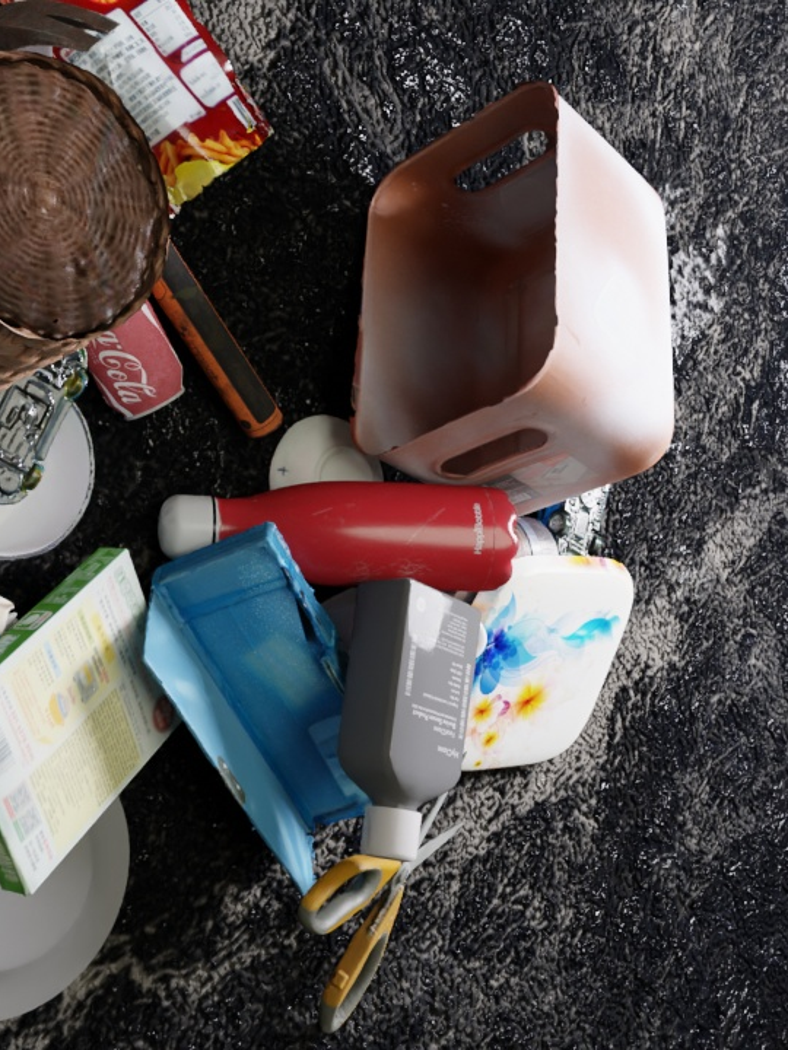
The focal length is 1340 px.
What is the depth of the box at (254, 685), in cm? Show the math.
Edges: (190, 553), (349, 819)
True size parallel to the image plane ≈ 20.0 cm
Apparent size = √((349 - 190)² + (819 - 553)²) = 310 px
Distance from the camera = focal length · true size / apparent size = 1340 · 20.0 / 310 = 86.5 cm
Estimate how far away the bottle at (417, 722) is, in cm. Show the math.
Edges: (423, 584), (384, 857)
True size parallel to the image plane ≈ 18.0 cm
Apparent size = √((423 - 384)² + (857 - 584)²) = 276 px
Distance from the camera = focal length · true size / apparent size = 1340 · 18.0 / 276 = 87.4 cm
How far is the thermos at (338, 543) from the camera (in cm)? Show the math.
Edges: (157, 525), (519, 541)
True size parallel to the image plane ≈ 24.4 cm
Apparent size = √((519 - 157)² + (541 - 525)²) = 362 px
Distance from the camera = focal length · true size / apparent size = 1340 · 24.4 / 362 = 90.3 cm
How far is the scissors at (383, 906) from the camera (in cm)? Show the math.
Edges: (450, 787), (319, 1019)
True size parallel to the image plane ≈ 18.4 cm
Apparent size = √((450 - 319)² + (1019 - 787)²) = 266 px
Distance from the camera = focal length · true size / apparent size = 1340 · 18.4 / 266 = 92.7 cm
